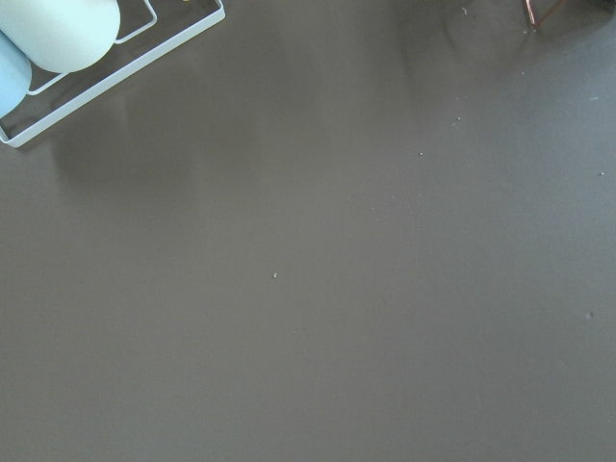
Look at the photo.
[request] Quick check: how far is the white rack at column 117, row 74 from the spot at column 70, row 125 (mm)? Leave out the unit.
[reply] 62
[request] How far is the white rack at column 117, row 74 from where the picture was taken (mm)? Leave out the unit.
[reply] 403
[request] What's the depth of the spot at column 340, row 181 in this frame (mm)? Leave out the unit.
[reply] 403
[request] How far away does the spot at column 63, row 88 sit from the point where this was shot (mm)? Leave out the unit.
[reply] 402
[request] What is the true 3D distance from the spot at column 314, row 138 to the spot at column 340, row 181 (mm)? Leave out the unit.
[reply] 46
